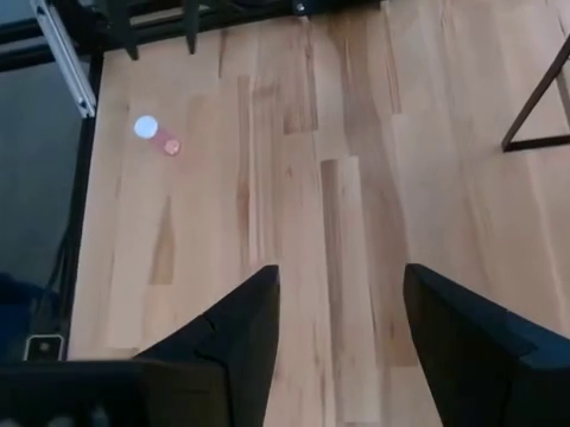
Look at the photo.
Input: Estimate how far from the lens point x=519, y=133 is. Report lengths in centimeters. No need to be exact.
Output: 40 centimeters
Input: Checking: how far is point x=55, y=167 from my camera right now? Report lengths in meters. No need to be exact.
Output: 0.62 meters
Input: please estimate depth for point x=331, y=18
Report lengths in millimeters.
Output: 501 millimeters
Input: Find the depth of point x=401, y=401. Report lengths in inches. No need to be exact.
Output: 14 inches
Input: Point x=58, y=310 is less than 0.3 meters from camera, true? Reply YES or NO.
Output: NO
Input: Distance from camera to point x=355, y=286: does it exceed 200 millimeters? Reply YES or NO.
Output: YES
